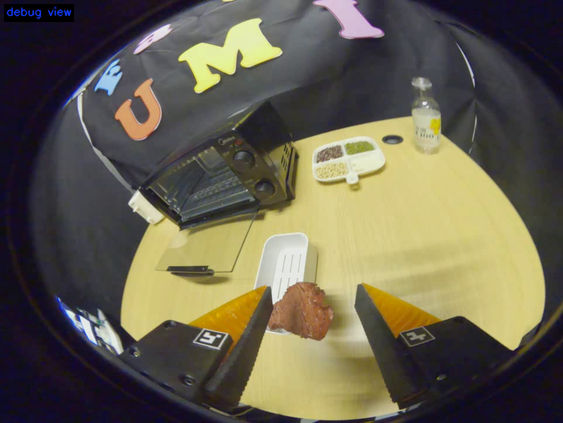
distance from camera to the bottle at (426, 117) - 239 mm
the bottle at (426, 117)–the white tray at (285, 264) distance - 410 mm
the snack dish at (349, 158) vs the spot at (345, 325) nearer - the spot at (345, 325)
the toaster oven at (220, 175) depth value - 539 mm
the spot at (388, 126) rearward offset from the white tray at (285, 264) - 174 mm
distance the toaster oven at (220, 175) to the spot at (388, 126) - 537 mm
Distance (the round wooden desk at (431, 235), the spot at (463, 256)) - 63 mm
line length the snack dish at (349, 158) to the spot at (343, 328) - 376 mm
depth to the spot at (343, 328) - 173 mm
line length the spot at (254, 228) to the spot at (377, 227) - 241 mm
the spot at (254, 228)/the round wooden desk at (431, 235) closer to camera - the round wooden desk at (431, 235)
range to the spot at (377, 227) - 257 mm
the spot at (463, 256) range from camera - 149 mm
